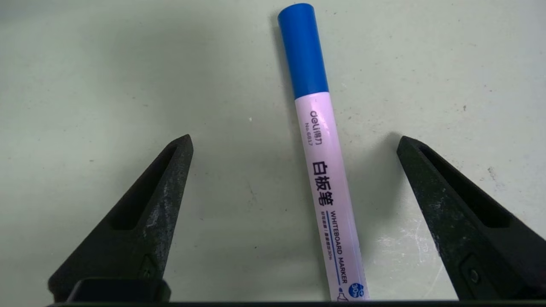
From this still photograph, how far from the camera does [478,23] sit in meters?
0.12

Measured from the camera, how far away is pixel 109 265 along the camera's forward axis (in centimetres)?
6.4

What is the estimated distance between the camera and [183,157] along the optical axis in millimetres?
111

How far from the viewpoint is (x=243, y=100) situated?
12.9cm

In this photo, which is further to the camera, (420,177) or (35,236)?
(35,236)

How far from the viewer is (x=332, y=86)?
126 millimetres

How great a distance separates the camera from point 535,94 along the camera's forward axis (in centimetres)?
12.1

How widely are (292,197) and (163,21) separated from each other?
10.3 cm

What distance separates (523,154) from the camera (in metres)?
0.12

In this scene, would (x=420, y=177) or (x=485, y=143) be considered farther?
(x=485, y=143)

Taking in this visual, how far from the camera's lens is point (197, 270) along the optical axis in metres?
0.13

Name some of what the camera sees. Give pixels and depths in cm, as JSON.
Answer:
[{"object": "marker", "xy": [326, 183], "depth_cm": 11.3}]

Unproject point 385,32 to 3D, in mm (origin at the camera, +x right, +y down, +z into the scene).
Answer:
(51, -56, 124)

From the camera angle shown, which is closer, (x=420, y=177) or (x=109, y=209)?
(x=420, y=177)

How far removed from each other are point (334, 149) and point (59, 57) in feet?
0.46

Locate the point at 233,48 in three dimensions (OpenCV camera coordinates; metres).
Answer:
(-0.019, -0.050, 0.128)

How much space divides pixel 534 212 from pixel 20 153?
0.25 metres

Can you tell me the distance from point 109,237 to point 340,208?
0.268ft
